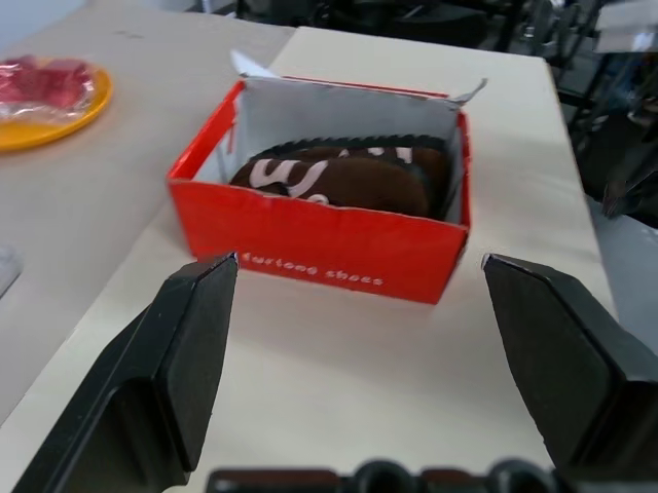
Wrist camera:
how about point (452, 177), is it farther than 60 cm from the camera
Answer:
No
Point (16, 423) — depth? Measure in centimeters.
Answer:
Approximately 21.8 cm
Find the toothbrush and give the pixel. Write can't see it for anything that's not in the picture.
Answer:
can't see it
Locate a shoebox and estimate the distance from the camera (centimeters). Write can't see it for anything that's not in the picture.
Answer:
(319, 248), 25.5 cm
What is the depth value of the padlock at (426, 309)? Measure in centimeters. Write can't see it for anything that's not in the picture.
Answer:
can't see it
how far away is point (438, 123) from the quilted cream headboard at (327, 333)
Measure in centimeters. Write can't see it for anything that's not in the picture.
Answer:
can't see it
